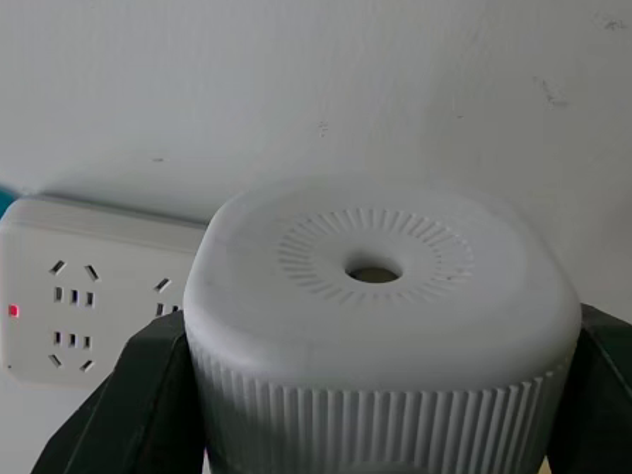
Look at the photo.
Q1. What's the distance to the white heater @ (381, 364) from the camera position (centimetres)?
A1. approximately 6.5 cm

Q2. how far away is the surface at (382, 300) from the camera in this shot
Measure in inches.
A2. approximately 2.9 in

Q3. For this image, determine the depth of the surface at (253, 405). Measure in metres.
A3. approximately 0.068 m

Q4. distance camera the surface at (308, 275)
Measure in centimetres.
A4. approximately 8.0 cm

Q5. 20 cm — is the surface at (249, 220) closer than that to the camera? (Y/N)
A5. Y

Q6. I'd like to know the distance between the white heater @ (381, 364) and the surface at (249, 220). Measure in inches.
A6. approximately 1.5 in

